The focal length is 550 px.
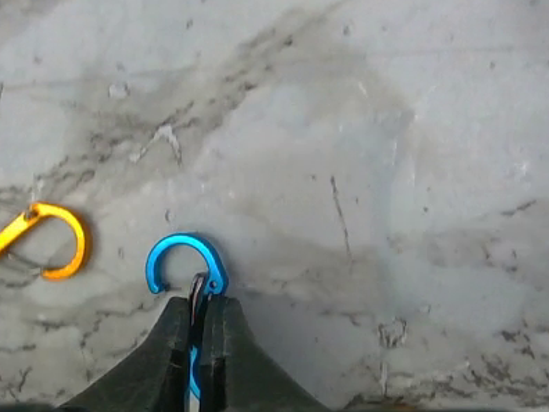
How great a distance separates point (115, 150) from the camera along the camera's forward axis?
0.516 feet

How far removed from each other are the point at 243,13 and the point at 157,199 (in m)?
0.056

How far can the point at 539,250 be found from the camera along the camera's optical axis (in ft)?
0.467

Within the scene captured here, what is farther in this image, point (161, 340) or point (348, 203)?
point (348, 203)

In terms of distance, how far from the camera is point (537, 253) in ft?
0.467

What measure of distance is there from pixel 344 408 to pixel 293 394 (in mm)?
77

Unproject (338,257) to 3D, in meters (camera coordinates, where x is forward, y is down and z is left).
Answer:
(0.149, 0.014, -0.017)

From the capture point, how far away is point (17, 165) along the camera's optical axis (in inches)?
6.37

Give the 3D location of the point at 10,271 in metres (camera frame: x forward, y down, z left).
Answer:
(0.163, 0.020, 0.082)

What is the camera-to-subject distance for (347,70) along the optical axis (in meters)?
0.148

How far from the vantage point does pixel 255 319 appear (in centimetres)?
15.2

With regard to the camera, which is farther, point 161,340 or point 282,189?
point 282,189

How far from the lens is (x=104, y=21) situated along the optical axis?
6.19 inches

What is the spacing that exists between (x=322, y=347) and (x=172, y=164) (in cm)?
6.6

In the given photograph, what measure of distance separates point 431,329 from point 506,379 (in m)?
0.023

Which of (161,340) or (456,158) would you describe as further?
(456,158)

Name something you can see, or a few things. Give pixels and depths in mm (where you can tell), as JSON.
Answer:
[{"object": "blue S-shaped keyring", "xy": [216, 271]}, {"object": "orange S-clip", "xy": [10, 233], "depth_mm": 157}]

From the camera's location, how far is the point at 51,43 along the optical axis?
160 millimetres
